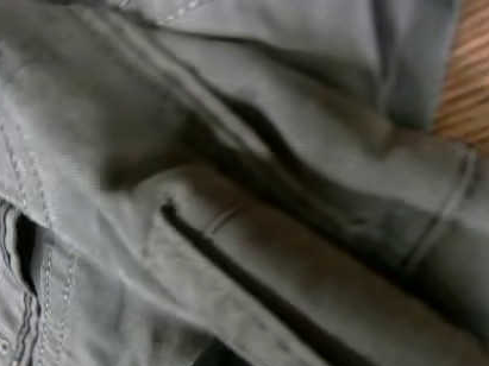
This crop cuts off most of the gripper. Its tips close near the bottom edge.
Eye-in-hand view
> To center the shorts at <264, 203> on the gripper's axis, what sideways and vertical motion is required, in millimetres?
4 mm to the right / 34 mm up
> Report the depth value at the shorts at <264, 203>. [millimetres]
95 mm
